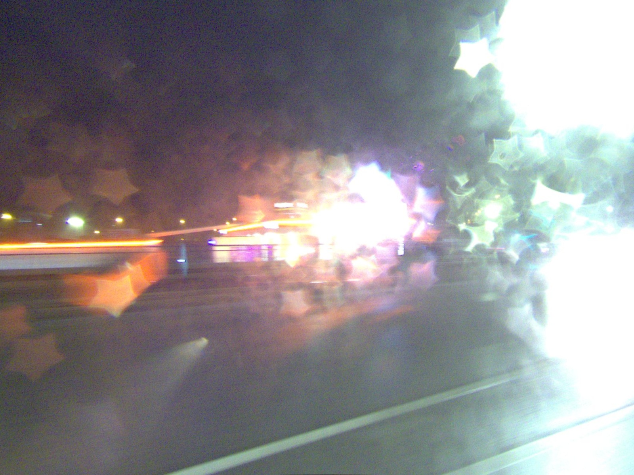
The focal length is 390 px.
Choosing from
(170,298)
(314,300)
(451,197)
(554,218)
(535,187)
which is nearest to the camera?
(170,298)

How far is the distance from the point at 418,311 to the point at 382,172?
534cm

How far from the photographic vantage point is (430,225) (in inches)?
531

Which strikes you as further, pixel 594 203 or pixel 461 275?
pixel 594 203

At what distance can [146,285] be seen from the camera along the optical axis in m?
10.8

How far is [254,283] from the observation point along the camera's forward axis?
1093 cm

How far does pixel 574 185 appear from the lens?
1909cm

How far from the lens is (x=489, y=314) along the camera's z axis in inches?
291

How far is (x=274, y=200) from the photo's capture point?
36.8 meters

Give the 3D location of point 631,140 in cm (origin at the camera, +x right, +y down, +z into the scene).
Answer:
(1574, -467, 1904)

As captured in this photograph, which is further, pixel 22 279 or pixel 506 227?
pixel 506 227

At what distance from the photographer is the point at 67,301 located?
7.87 metres

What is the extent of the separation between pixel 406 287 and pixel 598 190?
16.9 metres

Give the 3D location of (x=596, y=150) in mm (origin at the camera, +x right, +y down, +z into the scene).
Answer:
(15106, -4516, 20626)

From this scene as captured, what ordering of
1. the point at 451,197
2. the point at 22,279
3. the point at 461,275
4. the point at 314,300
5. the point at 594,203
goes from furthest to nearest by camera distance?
the point at 594,203 → the point at 451,197 → the point at 461,275 → the point at 314,300 → the point at 22,279

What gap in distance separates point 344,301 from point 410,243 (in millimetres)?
9716

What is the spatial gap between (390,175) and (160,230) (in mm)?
28376

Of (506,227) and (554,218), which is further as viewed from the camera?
(554,218)

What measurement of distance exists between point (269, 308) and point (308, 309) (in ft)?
2.59

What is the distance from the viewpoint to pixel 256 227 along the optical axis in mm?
28293

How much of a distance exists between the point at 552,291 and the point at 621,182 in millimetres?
16474

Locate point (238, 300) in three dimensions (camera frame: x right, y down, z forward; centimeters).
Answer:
(-164, 128, 824)

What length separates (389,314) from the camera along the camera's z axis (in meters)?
7.45
